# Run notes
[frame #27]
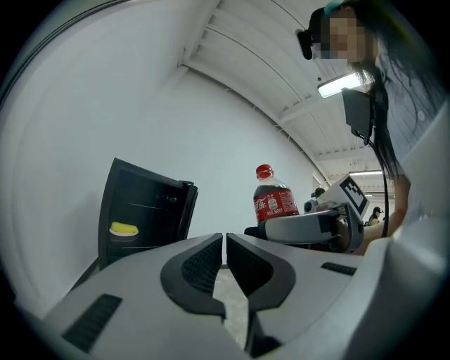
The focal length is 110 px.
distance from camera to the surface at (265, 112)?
177 centimetres.

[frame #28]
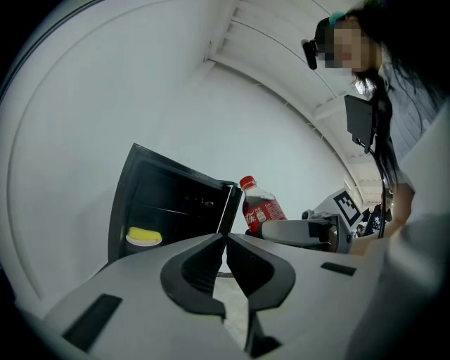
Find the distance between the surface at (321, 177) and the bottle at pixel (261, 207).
226 centimetres.

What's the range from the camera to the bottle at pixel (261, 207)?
15 centimetres.

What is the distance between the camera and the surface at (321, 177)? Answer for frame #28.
160 centimetres.

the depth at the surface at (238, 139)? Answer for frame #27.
149 centimetres.

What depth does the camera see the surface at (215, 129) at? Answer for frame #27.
133 centimetres.

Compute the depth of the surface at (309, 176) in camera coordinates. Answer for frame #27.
268 centimetres.

